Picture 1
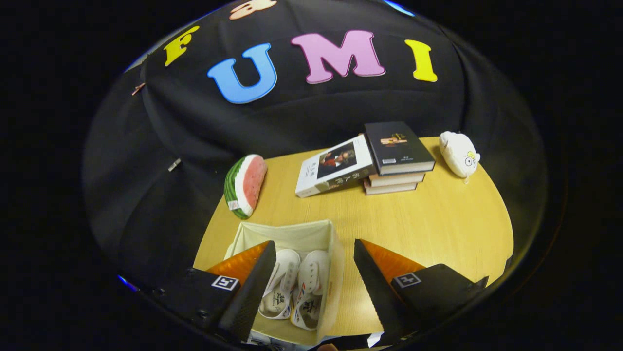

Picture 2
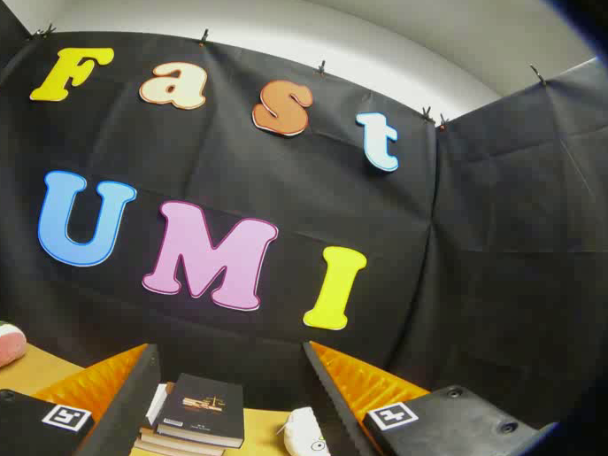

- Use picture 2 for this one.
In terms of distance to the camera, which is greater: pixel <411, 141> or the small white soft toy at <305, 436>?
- Pixel <411, 141>, I'd say.
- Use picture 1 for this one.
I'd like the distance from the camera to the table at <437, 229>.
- 12.5 in from the camera.
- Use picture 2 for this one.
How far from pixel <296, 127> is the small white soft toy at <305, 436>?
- I'd say 40.2 in.
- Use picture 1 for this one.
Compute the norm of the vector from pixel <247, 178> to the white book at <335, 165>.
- I'd say 12.0 in.
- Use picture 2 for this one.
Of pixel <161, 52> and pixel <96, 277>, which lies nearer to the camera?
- That would be pixel <96, 277>.
